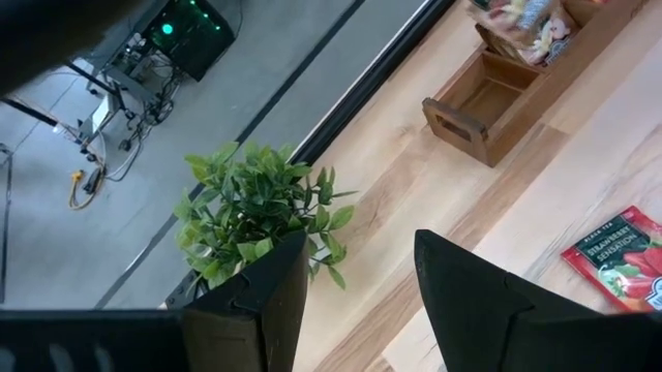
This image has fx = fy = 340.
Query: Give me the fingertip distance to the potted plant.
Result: 20.7 centimeters
